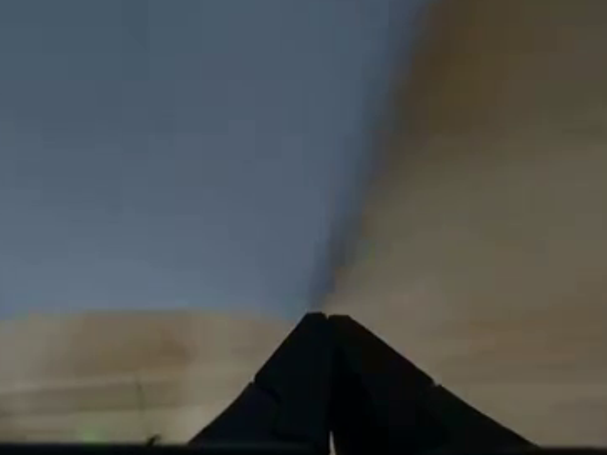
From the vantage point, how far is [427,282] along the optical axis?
98 millimetres

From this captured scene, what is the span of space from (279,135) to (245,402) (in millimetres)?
36

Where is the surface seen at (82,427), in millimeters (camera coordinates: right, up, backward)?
(-66, -59, -155)

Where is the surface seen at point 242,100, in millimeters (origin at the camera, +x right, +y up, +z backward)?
(-8, 17, -71)

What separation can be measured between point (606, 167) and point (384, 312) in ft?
0.154

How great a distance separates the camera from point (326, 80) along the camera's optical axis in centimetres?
6.9

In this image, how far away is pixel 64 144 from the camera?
0.256ft

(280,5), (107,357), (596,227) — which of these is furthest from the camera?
(107,357)

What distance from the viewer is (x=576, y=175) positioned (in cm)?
7.6

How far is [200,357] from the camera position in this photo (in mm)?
121

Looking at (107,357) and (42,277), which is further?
(107,357)

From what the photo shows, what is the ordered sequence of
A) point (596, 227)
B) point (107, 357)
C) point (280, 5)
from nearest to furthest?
1. point (280, 5)
2. point (596, 227)
3. point (107, 357)

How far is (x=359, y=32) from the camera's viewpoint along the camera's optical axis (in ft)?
0.209

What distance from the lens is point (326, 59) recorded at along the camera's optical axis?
66 mm

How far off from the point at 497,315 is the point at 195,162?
0.216 feet

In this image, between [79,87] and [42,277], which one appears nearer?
[79,87]

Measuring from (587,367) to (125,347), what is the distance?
0.105 metres

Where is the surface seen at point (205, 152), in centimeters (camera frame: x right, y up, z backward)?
(-1.4, 1.1, -7.8)

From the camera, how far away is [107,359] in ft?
0.399

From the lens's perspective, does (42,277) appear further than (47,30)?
Yes

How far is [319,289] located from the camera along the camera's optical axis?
101mm

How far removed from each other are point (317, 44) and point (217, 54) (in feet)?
0.040
